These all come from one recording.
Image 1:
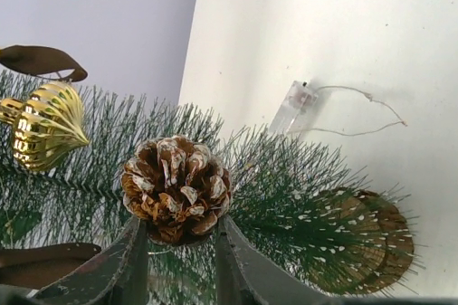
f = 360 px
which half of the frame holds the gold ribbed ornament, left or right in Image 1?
left
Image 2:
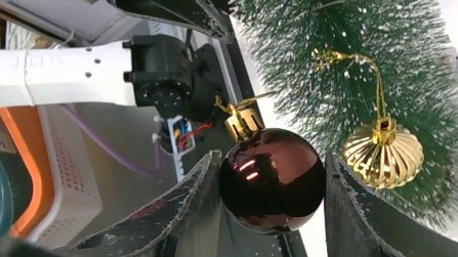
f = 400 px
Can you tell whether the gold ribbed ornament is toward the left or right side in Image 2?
right
